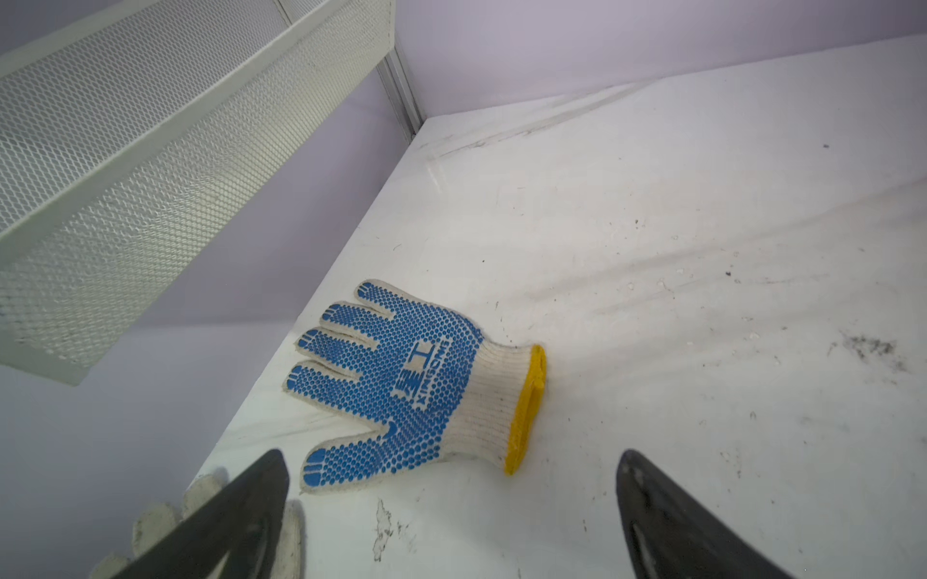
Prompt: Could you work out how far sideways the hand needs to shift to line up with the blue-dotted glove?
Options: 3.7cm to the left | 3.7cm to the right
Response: 3.7cm to the left

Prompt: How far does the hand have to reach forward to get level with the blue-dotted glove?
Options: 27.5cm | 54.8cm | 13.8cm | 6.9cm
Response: 13.8cm

